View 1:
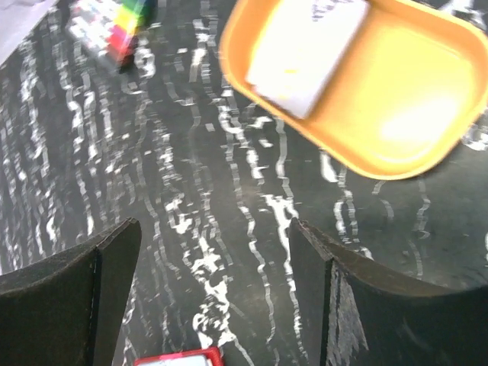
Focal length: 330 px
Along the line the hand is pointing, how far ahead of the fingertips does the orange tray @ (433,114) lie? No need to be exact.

4 in

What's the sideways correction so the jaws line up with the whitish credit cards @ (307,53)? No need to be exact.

right 3 in

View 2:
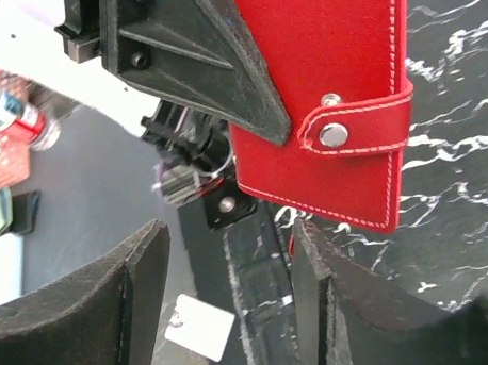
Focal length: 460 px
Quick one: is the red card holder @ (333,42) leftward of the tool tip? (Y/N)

N

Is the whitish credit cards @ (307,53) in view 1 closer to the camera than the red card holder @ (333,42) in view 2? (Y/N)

N

